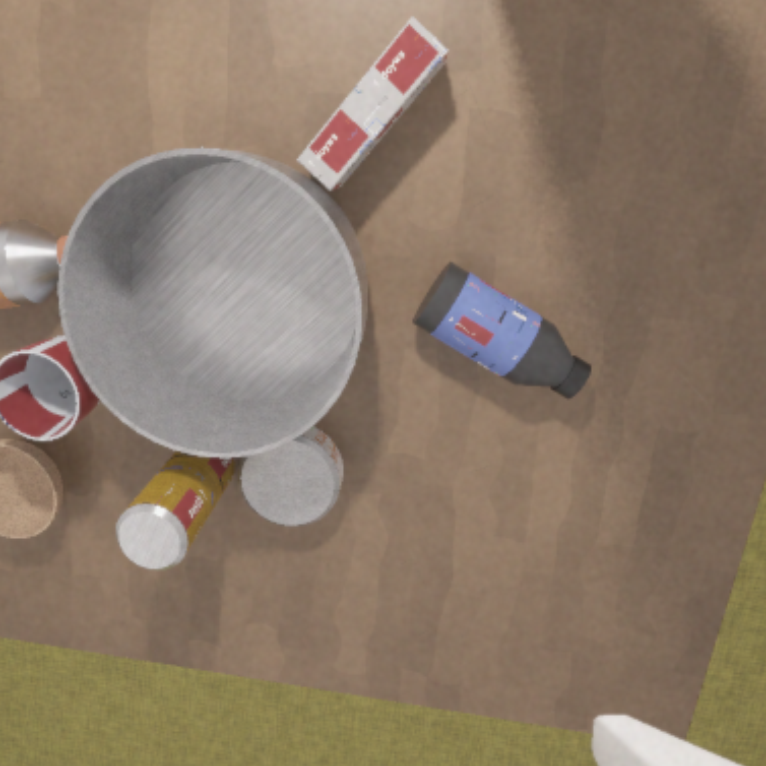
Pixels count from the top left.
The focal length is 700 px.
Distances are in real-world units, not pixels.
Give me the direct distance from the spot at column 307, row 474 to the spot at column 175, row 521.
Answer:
4.8 inches
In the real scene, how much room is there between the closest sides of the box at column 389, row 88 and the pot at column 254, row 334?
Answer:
0.2 inches
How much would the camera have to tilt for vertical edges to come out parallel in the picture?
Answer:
72°
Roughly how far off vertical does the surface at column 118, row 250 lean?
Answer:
5°
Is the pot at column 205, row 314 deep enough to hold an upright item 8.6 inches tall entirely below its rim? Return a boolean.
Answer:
False
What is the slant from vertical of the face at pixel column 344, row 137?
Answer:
90°
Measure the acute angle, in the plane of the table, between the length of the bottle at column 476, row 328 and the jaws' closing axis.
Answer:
30°
